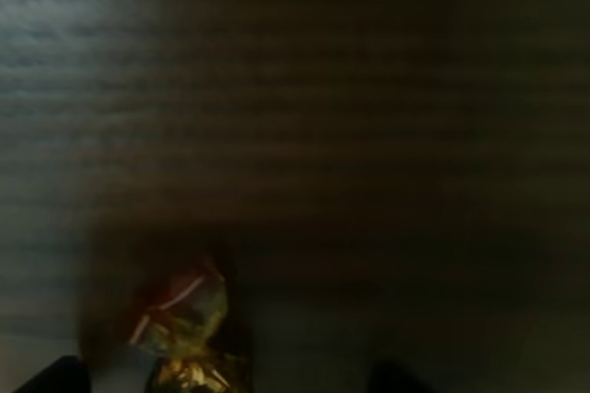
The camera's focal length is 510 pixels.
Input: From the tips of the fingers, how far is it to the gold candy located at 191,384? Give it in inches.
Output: 0.6
